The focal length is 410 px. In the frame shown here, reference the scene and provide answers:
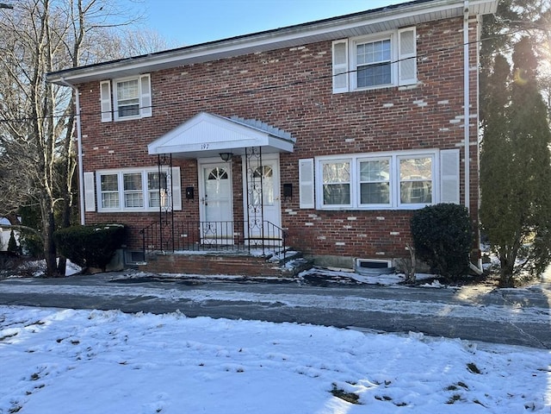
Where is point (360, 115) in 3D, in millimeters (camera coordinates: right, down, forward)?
(1966, -2126, 9492)

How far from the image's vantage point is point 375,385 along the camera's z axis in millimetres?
3674

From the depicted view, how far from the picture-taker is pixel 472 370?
13.0 feet

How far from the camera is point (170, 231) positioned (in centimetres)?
1166

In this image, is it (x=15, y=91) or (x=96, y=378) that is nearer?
(x=96, y=378)

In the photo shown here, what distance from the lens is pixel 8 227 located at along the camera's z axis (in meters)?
13.9

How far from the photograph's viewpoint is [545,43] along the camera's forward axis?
1616cm

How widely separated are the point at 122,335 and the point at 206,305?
1.65 metres

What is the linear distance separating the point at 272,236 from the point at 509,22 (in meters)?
12.4

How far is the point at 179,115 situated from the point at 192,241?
3.53 m

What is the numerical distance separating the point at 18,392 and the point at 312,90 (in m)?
8.31

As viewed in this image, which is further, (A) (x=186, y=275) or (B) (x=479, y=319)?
(A) (x=186, y=275)

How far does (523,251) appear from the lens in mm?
7730

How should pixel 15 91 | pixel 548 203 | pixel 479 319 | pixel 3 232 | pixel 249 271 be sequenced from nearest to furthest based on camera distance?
1. pixel 479 319
2. pixel 548 203
3. pixel 249 271
4. pixel 15 91
5. pixel 3 232

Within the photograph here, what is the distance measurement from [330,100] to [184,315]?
614 cm

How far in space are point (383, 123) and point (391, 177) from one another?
48.3 inches

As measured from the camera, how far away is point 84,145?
12602 mm

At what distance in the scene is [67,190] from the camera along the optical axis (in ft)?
49.3

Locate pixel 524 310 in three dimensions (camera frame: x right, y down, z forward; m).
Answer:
(3.65, 1.51, 6.00)

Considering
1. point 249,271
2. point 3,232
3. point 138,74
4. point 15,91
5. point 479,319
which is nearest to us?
point 479,319

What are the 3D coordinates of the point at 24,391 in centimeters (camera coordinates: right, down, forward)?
(-230, 169, 376)

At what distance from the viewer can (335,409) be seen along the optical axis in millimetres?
3188

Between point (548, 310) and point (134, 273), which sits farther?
point (134, 273)
